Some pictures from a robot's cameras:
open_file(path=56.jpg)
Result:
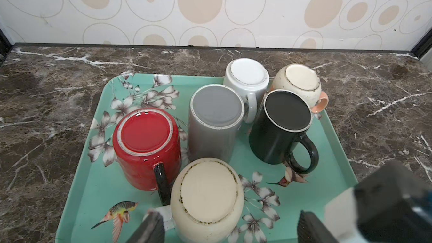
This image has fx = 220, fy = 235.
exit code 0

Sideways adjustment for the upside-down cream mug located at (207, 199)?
left by 24 millimeters
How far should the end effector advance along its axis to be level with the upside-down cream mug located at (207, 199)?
approximately 107 millimeters
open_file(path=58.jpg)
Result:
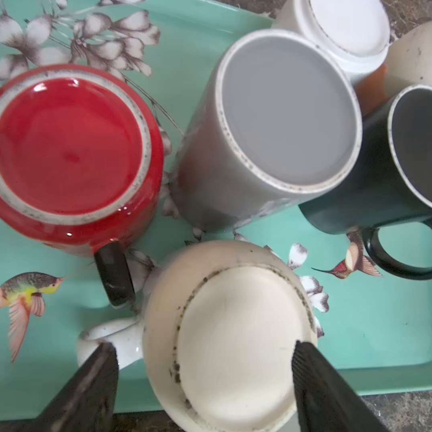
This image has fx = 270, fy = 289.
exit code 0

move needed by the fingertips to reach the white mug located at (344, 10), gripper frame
right by 101 millimeters, up by 118 millimeters, forward by 165 millimeters
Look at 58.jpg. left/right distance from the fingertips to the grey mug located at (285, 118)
right by 37 millimeters
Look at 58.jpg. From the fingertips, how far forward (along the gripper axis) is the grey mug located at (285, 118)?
approximately 62 millimeters
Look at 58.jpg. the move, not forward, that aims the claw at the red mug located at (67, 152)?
left by 60 millimeters, up by 54 millimeters
